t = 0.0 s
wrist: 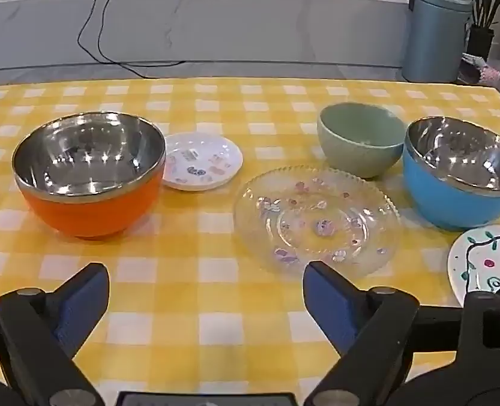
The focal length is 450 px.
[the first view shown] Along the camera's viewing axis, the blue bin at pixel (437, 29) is 1535 mm out.
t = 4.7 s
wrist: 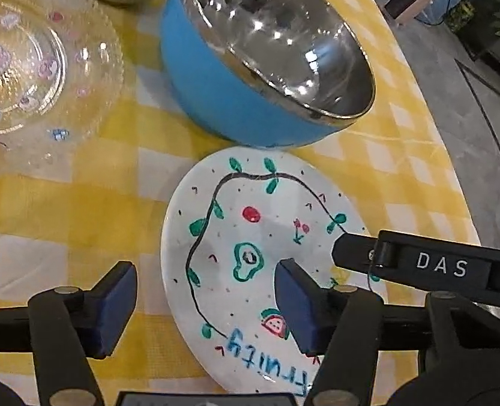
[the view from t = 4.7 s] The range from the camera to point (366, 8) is 512 mm.
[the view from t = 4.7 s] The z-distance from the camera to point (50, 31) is 218 mm.
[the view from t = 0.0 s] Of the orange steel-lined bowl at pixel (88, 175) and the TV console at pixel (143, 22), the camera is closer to the orange steel-lined bowl.
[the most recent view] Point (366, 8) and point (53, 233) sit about 483 mm from each other.
